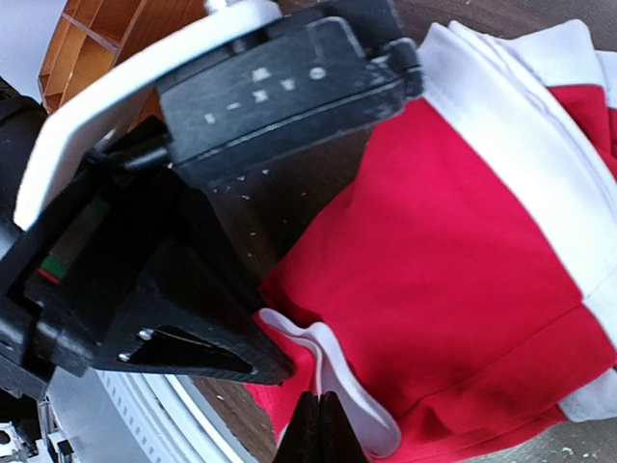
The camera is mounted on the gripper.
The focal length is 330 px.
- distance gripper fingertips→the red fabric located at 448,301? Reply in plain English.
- I estimate 5.1 cm.
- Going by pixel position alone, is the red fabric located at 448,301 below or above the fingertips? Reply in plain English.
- In the photo, the red fabric located at 448,301 is above the fingertips.
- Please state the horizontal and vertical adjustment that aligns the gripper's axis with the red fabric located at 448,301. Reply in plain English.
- It's 4.0 cm to the right and 3.0 cm up in the gripper's frame.
